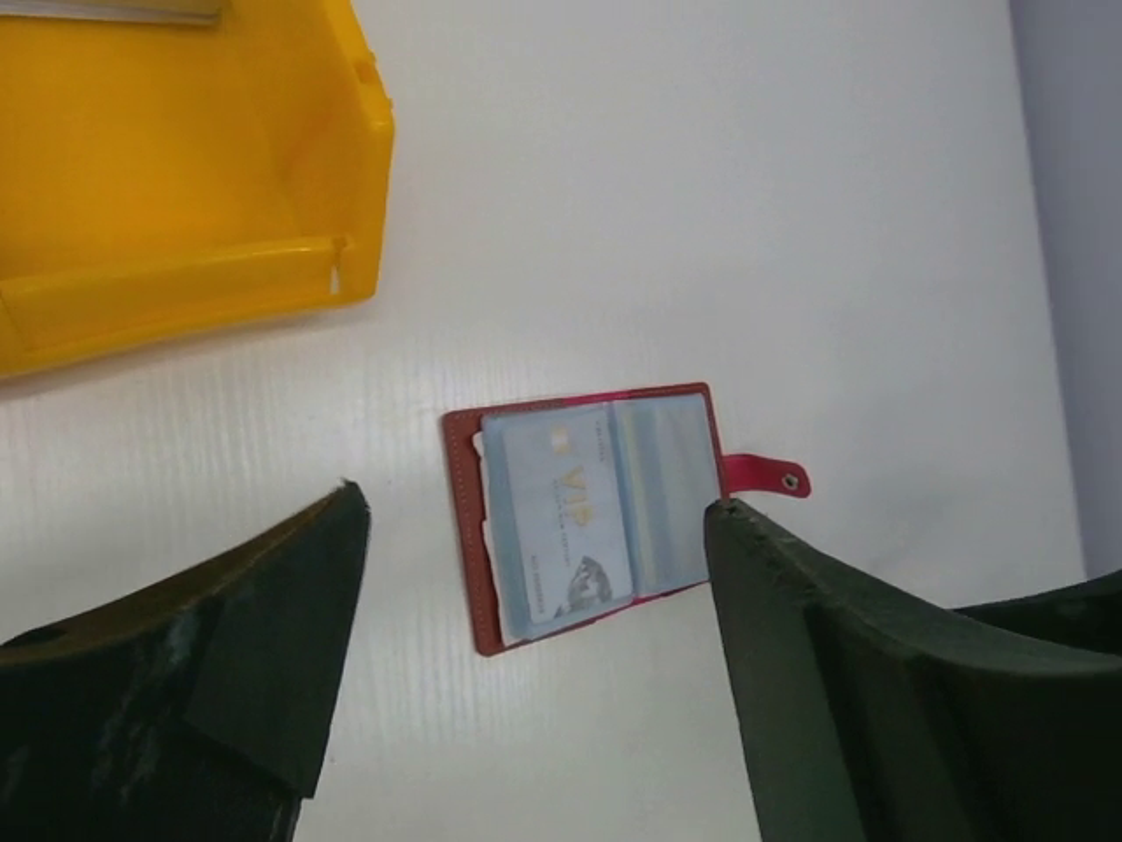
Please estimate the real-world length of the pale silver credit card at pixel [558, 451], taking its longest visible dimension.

I'd say 0.090 meters.

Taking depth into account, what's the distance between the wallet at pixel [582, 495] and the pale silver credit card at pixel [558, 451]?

0.023 meters

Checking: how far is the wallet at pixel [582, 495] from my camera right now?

Approximately 0.313 meters.

